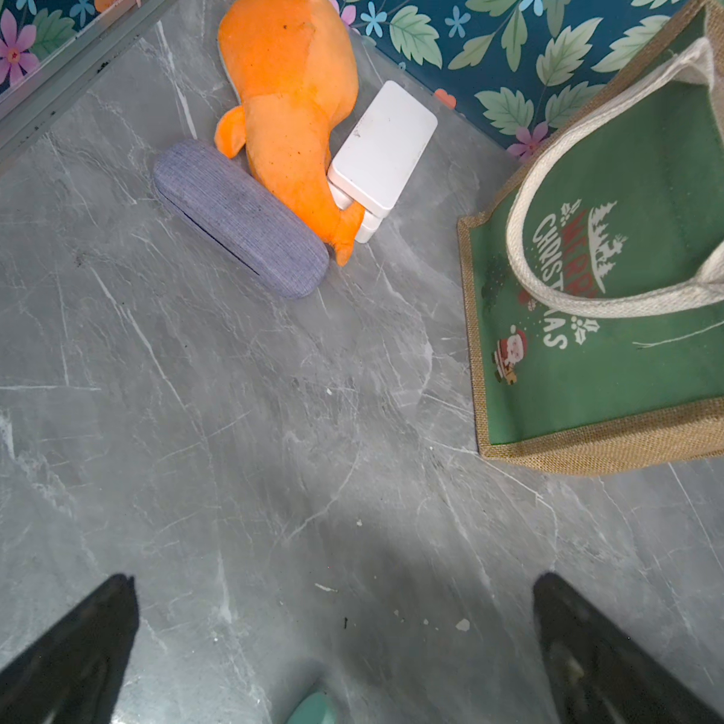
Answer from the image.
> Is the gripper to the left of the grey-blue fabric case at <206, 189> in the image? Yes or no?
No
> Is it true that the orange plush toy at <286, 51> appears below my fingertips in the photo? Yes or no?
No
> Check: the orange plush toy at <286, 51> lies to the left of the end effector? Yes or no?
Yes
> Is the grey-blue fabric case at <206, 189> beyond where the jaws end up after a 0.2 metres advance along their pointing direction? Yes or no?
Yes
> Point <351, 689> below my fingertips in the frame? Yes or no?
Yes
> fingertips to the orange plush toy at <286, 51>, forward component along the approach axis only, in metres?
0.339
